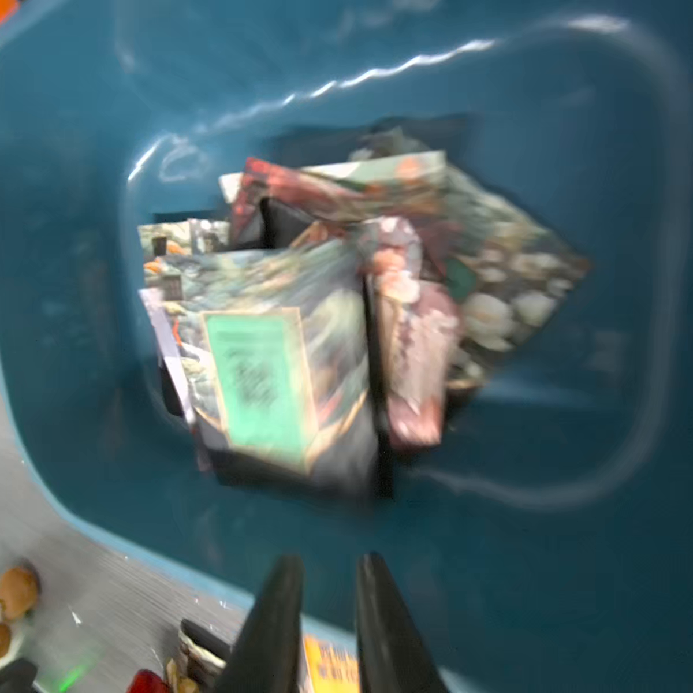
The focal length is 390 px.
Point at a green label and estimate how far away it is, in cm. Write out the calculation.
Pixel: (257, 345)
Opposite edges: (250, 314), (275, 461)
Apparent span = sqrt((275 - 250)^2 + (461 - 314)^2) = 149 px
Real span: about 4.9 cm
Depth = focal length * real span / apparent span = 390 * 4.9 / 149 = 12.8 cm
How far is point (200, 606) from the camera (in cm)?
24.5
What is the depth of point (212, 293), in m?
0.12
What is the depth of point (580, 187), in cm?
11.1
